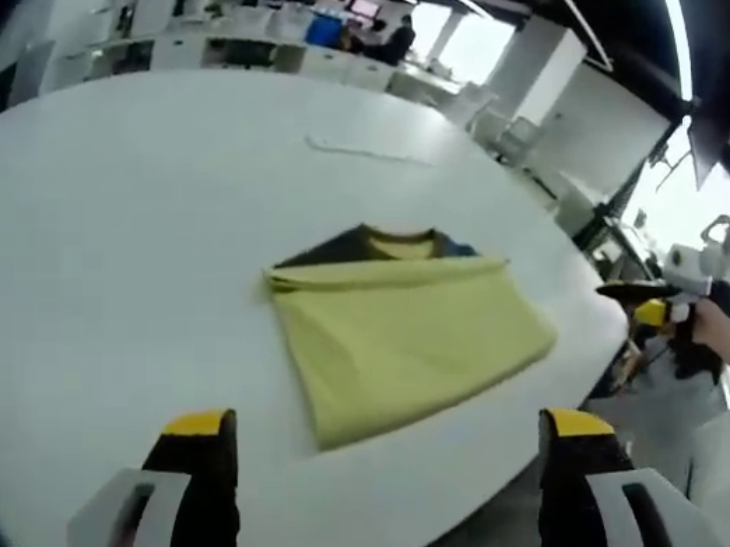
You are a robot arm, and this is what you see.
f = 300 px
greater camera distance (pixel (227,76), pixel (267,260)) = pixel (227,76)
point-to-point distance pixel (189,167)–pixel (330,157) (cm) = 24.7
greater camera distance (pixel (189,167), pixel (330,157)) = pixel (330,157)
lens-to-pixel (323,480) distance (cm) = 17.8
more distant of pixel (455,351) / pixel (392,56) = pixel (392,56)
